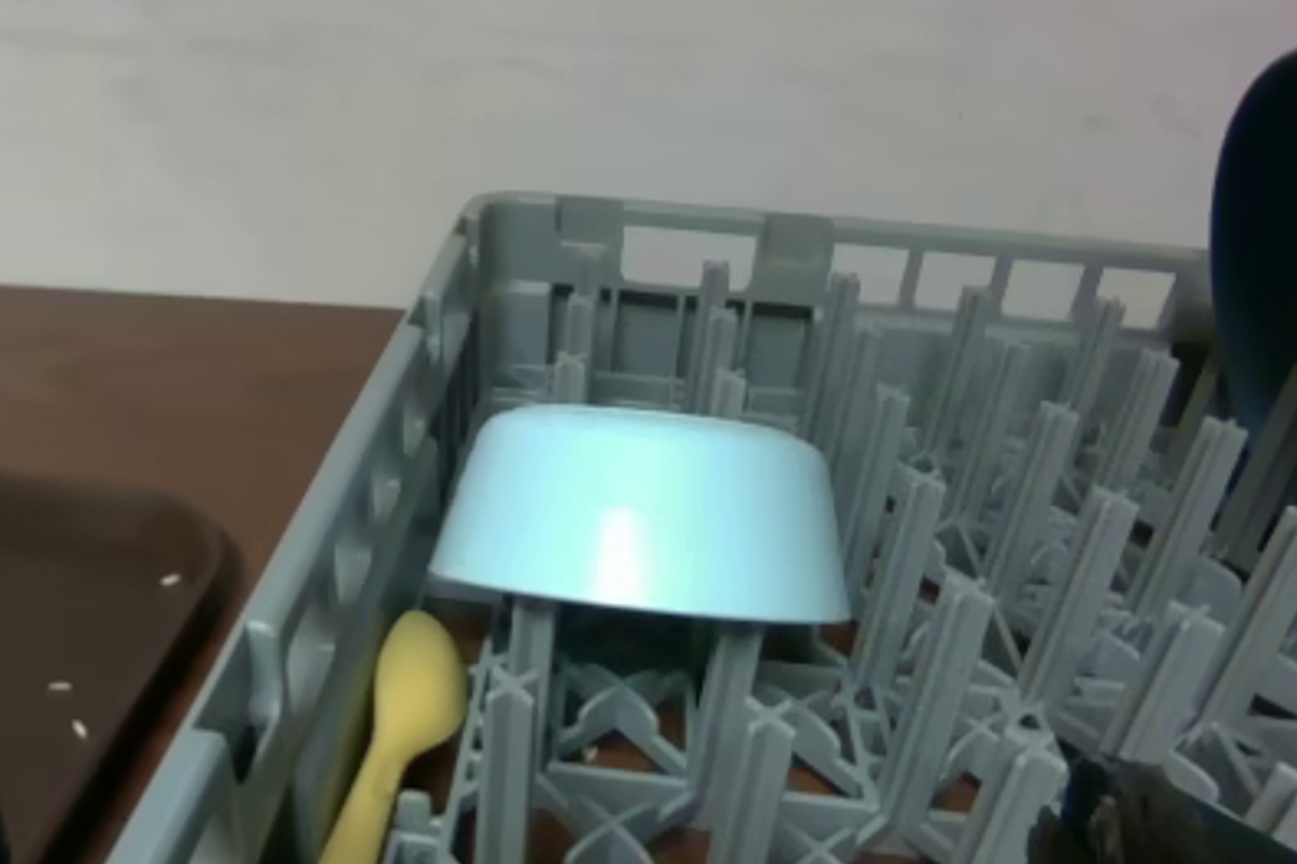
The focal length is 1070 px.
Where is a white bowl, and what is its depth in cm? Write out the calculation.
Pixel: (632, 510)
Edge pixels: (457, 488), (835, 533)
Apparent size = sqrt((835 - 457)**2 + (533 - 488)**2) = 381 px
Physical size ~ 9.9 cm
Depth = focal length * physical size / apparent size = 1070 * 9.9 / 381 = 27.8 cm
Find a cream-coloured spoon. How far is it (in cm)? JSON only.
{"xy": [421, 678], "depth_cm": 30.2}
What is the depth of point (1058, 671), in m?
0.33
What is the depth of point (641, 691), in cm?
32.8
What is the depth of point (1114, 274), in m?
0.49
